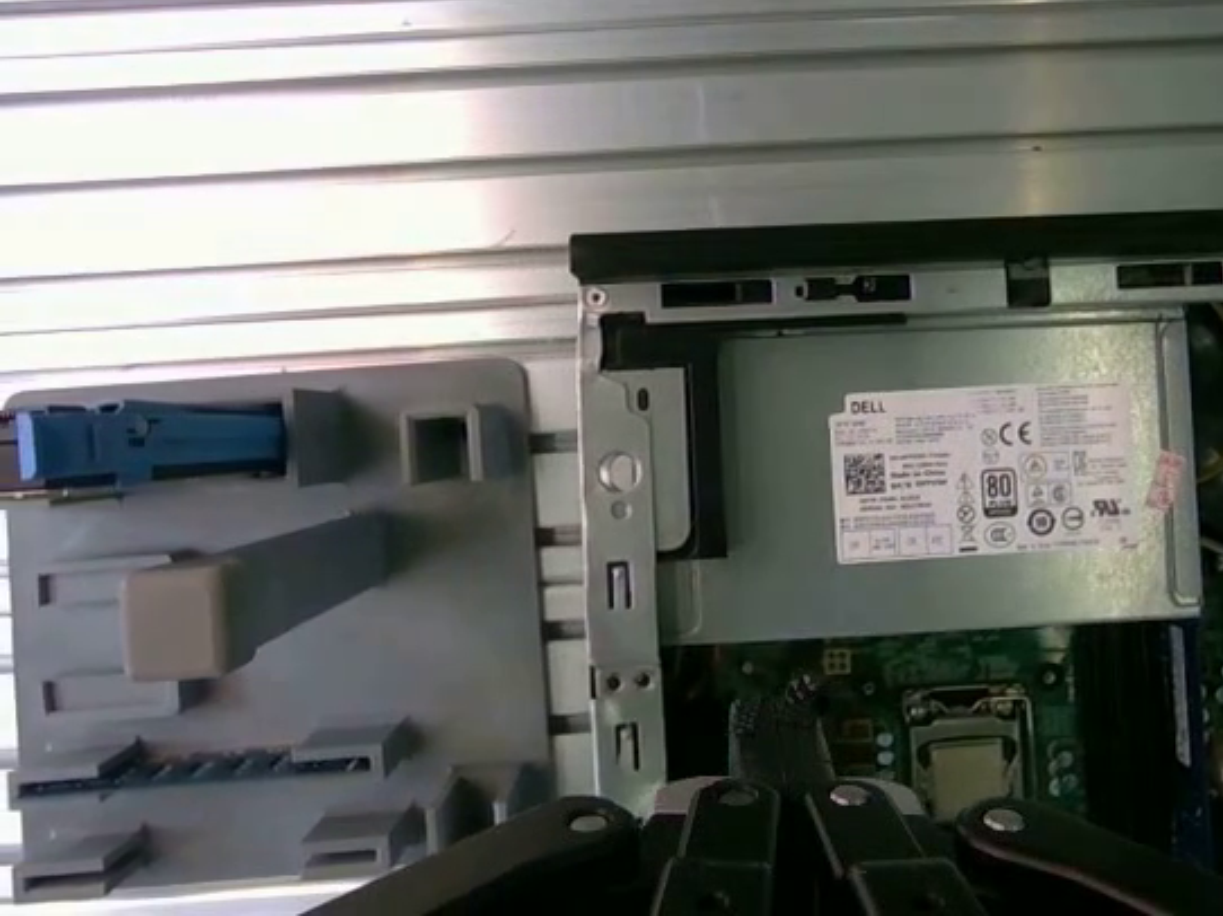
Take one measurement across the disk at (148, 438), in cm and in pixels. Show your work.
Actual size ~ 2.3 cm
Edges: (148, 402), (148, 481)
Size in the image = 481 - 402 = 79 px
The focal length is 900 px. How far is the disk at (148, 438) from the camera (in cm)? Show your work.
Distance from the camera = focal length * actual size / size in the image = 900 * 2.3 / 79 = 26.2 cm
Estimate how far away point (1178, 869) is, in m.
0.096
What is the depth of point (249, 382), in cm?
37.2
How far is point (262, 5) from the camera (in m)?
0.382
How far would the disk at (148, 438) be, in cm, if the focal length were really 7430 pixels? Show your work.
Distance from the camera = focal length * actual size / size in the image = 7430 * 2.3 / 79 = 216.3 cm
